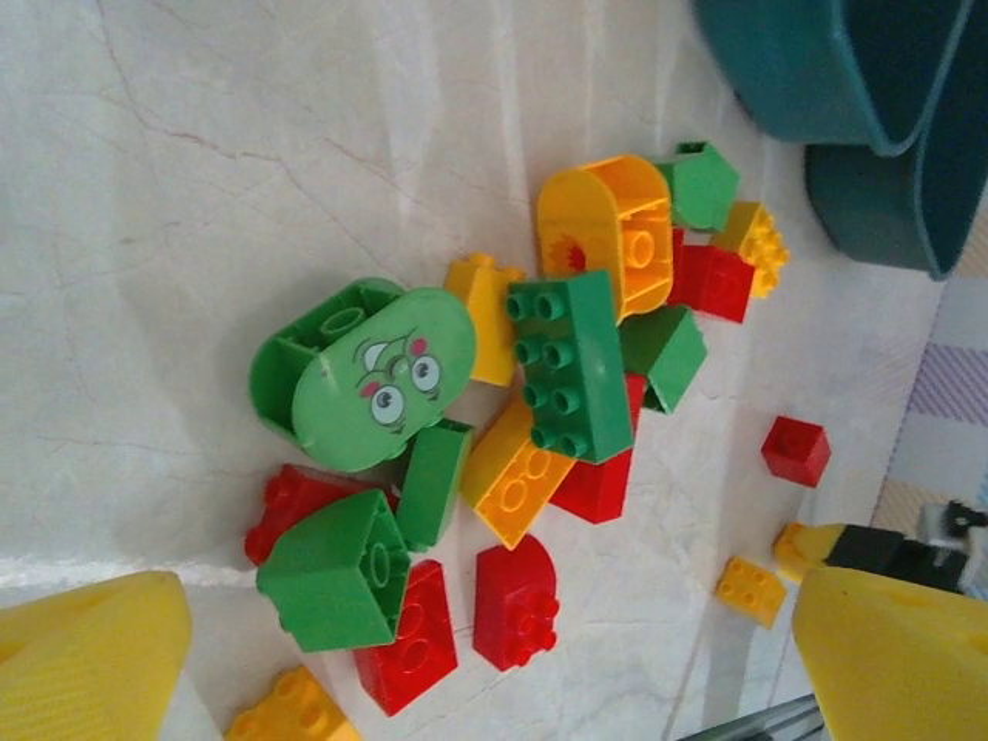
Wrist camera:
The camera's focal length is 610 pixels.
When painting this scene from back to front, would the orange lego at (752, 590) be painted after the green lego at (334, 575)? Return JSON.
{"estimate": "no"}

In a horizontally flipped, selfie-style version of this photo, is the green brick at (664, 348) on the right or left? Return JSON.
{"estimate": "left"}

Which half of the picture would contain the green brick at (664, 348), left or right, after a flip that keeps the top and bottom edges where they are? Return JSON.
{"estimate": "left"}

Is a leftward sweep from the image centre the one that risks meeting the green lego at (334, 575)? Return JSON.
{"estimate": "yes"}

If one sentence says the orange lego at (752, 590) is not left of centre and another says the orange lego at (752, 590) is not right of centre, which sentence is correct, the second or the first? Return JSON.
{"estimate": "the first"}

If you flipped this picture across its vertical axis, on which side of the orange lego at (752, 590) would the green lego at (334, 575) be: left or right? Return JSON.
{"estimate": "right"}

